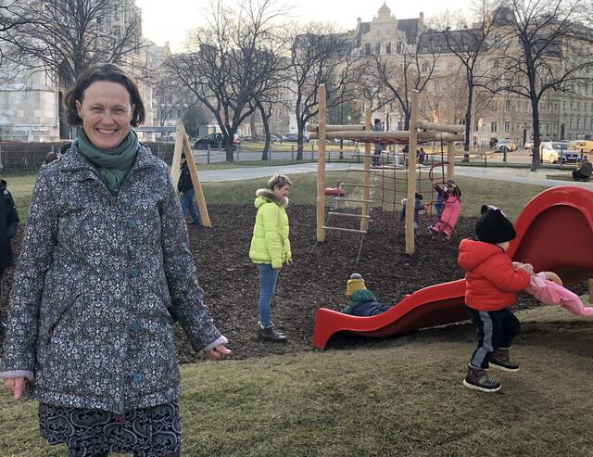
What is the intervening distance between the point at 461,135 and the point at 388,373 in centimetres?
940

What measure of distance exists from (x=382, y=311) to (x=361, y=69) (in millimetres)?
43163

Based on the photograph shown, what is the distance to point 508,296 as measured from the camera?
4.45 m

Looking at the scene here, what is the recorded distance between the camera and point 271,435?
3811 mm

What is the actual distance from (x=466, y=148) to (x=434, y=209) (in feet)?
77.1

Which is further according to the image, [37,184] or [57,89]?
[57,89]

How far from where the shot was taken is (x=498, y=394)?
4.35 m

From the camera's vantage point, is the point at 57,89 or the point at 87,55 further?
the point at 57,89

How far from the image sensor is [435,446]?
145 inches

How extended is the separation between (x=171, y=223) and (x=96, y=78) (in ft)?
2.09

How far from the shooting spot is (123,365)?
2.34 m

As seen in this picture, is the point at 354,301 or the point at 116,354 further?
the point at 354,301

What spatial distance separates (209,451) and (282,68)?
3878 cm

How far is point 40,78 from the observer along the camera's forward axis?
47.5 metres

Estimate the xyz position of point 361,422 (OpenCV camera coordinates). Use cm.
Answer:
(40, 118, 396)

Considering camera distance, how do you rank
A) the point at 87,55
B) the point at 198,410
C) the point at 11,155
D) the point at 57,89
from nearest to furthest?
the point at 198,410, the point at 11,155, the point at 87,55, the point at 57,89

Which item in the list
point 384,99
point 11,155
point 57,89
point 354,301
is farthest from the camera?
point 384,99

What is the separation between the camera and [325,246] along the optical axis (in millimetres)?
11852

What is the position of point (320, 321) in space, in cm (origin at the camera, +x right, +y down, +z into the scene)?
(25, 97, 674)

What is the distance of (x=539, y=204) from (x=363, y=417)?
2.69 meters

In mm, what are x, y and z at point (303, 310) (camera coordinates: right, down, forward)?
(90, 1054, 8367)

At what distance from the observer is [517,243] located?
5750 millimetres

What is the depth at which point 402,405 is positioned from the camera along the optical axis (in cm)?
418
